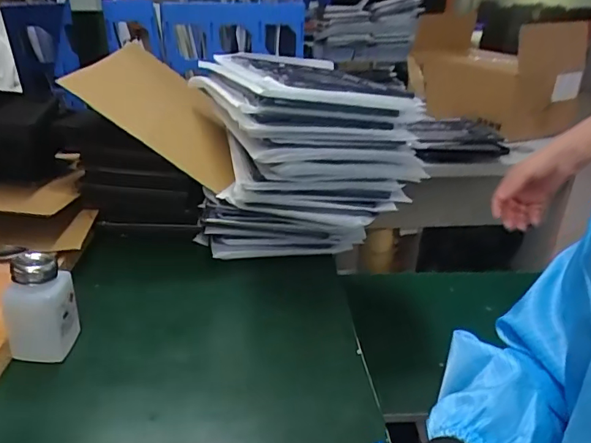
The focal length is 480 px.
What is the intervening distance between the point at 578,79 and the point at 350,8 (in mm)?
924

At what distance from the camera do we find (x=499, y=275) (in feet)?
3.54

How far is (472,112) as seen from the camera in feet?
3.68

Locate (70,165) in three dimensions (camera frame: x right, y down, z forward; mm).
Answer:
(-394, -98, 831)

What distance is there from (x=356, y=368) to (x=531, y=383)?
191 millimetres

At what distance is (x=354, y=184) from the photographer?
57.4 centimetres

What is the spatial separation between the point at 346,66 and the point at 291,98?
177.2 centimetres

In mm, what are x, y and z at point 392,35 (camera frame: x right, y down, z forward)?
(387, -743, 1941)

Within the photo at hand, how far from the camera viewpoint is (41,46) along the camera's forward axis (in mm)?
908

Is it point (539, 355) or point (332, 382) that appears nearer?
point (539, 355)

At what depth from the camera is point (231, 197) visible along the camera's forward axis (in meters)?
0.59

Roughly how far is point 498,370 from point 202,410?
0.844 feet

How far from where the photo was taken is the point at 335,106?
50.5 centimetres

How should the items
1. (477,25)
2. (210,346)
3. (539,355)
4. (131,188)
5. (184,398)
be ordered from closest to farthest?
(539,355) < (184,398) < (210,346) < (131,188) < (477,25)

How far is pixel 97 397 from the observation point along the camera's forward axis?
44.1cm

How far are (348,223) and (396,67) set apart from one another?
1905mm

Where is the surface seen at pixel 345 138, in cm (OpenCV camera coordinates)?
(5.5, -9.1, 53.0)

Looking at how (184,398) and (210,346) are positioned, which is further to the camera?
(210,346)

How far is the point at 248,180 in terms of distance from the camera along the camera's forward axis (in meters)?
0.55

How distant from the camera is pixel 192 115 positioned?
771 mm

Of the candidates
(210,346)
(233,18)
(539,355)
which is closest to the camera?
(539,355)

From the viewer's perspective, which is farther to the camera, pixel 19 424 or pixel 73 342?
pixel 73 342

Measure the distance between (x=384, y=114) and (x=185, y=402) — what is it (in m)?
0.36
